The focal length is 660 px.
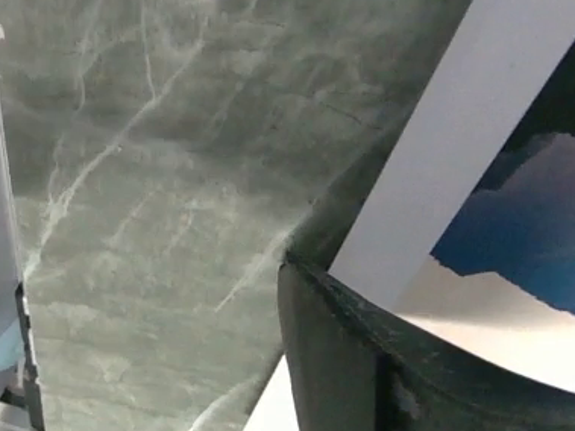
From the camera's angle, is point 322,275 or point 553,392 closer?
point 553,392

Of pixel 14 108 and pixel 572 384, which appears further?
pixel 572 384

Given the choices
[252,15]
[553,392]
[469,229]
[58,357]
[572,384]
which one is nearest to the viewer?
[553,392]

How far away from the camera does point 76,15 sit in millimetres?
119

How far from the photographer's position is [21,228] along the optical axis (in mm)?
160

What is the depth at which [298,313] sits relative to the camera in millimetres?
132

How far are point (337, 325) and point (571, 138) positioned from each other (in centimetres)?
5.4

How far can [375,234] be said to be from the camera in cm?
14.4

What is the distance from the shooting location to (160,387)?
0.647ft

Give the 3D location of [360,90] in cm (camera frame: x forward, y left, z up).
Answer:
(12.3, -1.3, 2.3)

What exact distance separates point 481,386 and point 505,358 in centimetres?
8.5

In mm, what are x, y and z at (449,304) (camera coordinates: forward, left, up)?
(155, -34, -19)

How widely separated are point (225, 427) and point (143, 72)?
12.2 centimetres

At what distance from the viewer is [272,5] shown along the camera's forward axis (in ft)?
0.376

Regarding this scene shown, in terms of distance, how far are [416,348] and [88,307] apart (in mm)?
109

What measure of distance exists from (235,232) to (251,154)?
23 millimetres

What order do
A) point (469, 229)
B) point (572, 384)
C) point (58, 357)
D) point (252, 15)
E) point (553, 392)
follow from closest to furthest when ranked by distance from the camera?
point (553, 392) → point (252, 15) → point (469, 229) → point (572, 384) → point (58, 357)

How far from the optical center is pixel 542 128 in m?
0.123

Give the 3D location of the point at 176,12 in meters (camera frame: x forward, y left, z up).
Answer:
(0.117, 0.020, 0.037)

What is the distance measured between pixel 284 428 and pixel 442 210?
92 millimetres

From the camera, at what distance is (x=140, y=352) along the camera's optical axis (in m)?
0.187

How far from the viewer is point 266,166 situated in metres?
0.137

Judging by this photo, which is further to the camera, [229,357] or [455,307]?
[229,357]
